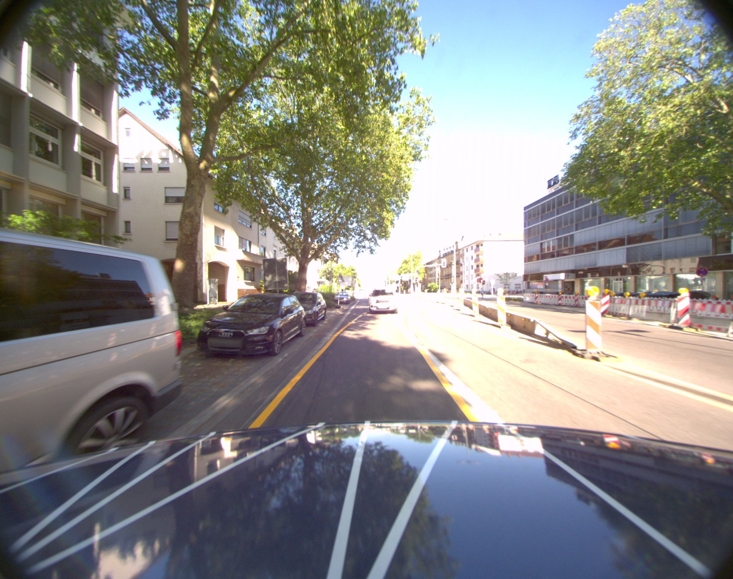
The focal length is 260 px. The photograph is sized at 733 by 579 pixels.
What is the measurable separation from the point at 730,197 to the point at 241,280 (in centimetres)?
4006

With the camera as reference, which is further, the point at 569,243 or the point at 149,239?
the point at 569,243

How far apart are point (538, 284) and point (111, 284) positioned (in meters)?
55.0

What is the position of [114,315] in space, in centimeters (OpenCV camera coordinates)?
(-214, 19, 218)

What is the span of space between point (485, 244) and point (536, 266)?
24.5 m

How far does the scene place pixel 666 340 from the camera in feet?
24.7

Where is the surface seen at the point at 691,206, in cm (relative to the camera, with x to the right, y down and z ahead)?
(2490, -660, 1983)

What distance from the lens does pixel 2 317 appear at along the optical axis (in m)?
1.50

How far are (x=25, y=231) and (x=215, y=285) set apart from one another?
37.5 feet

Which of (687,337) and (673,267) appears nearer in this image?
(687,337)

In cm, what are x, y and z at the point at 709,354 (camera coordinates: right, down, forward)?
(795, 144, 598)

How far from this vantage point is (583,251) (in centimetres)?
3566

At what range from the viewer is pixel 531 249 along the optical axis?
153 feet

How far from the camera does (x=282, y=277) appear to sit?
13360mm

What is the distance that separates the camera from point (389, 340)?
332 inches

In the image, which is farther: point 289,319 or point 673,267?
point 673,267

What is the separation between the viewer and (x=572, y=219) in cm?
3730

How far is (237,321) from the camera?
592 cm

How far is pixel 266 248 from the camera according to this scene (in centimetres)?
3587

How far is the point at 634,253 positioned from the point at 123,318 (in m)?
41.7

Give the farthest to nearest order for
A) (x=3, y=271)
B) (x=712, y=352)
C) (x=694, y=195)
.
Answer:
(x=694, y=195), (x=712, y=352), (x=3, y=271)

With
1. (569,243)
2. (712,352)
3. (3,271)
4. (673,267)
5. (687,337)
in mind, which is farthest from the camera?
(569,243)

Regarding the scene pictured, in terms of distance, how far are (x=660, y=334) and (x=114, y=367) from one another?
532 inches
